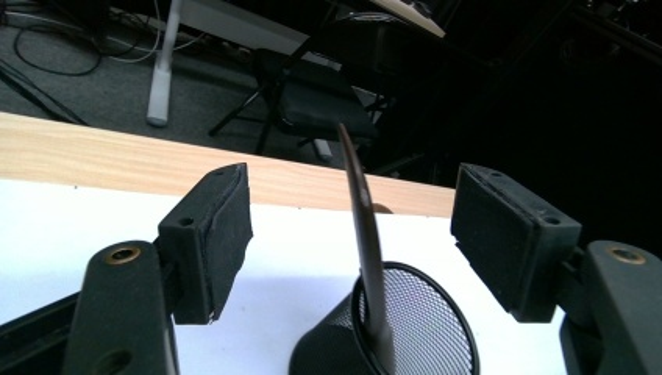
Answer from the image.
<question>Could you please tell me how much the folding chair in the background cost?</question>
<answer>I'm sorry, but I can't tell its price from the photo.</answer>
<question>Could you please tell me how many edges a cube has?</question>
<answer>Twelve edges.</answer>
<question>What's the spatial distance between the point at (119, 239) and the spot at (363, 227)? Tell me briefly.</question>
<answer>Around 8.7 in.</answer>
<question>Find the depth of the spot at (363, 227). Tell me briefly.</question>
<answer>Looks like 4.6 in.</answer>
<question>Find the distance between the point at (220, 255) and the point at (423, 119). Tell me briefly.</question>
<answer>It comes to 55.8 in.</answer>
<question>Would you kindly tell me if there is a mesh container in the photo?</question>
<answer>Yes, there is a black mesh container on the white surface.</answer>
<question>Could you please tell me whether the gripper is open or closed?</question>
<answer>The gripper is open, with a wide gap between its two fingers.</answer>
